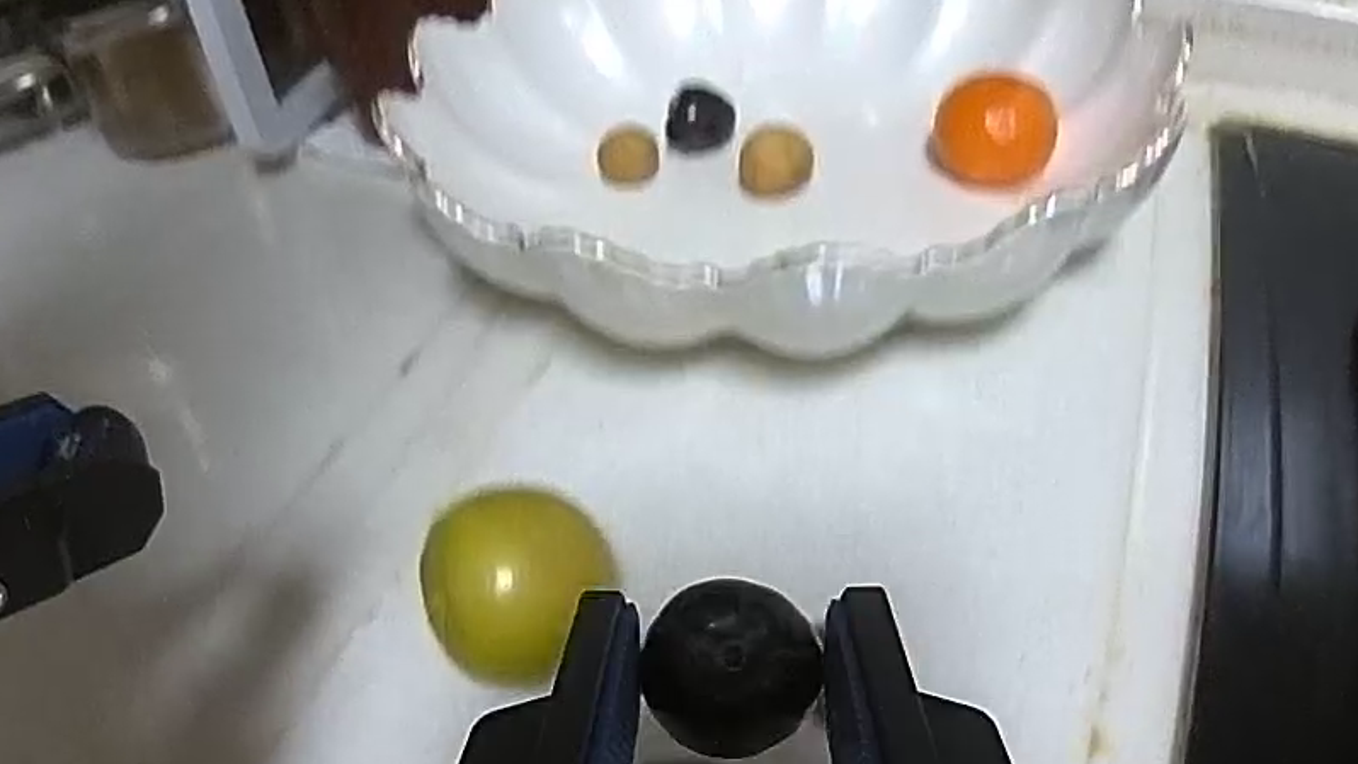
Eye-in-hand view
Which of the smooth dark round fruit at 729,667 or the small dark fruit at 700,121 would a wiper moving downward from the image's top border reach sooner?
The small dark fruit.
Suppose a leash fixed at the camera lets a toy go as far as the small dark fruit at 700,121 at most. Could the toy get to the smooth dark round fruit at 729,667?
Yes.
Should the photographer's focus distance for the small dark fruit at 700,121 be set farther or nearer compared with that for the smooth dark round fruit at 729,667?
Farther.
